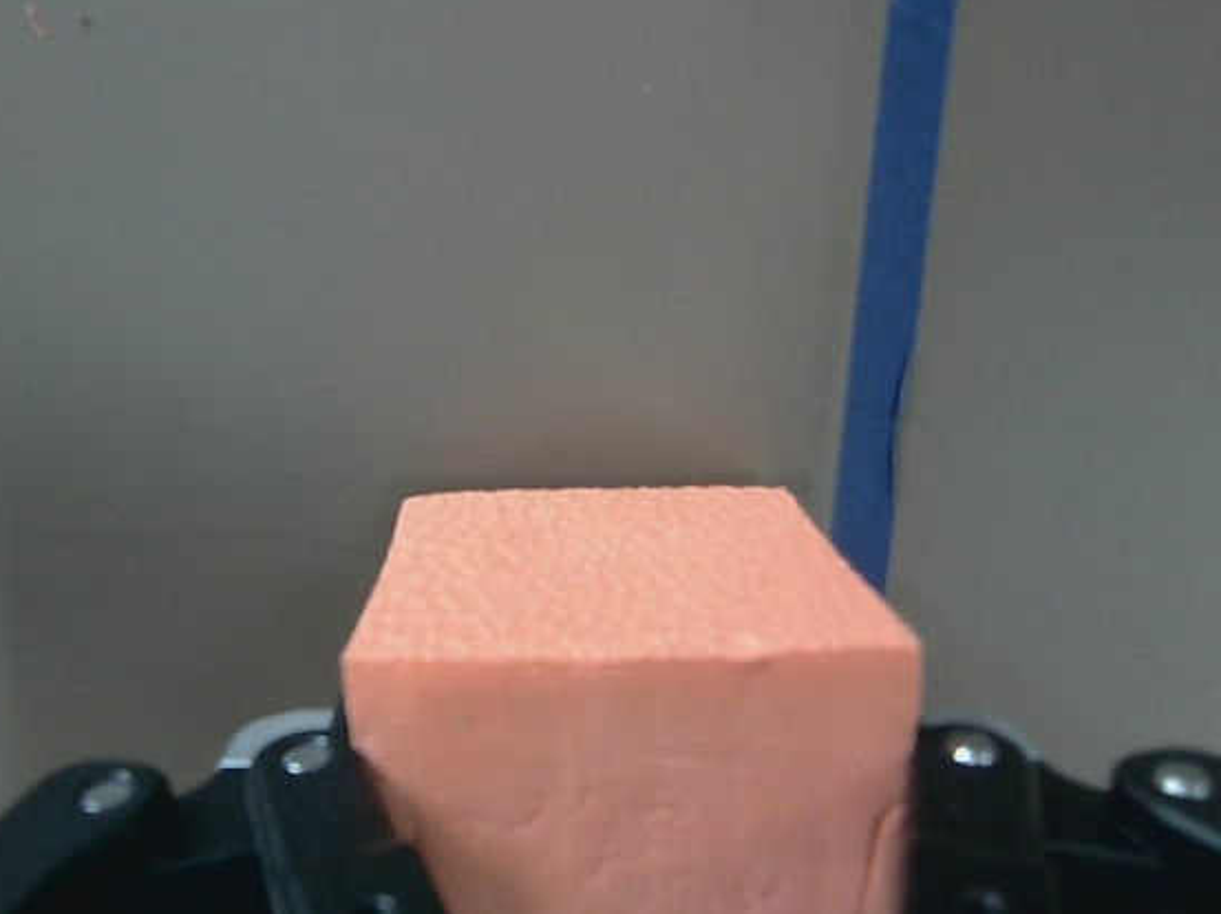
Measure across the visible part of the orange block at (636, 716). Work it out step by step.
Real size ≈ 5.9 cm
Edges: (349, 716), (917, 716)
Size in pixels = 917 - 349 = 568 px
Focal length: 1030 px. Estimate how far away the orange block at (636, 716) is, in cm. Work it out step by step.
Distance from the camera = focal length · real size / size in pixels = 1030 · 5.9 / 568 = 10.7 cm
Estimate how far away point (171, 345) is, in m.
0.161
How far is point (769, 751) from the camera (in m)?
0.109
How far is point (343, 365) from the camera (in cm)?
16.2
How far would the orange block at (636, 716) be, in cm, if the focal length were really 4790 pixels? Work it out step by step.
Distance from the camera = focal length · real size / size in pixels = 4790 · 5.9 / 568 = 49.8 cm
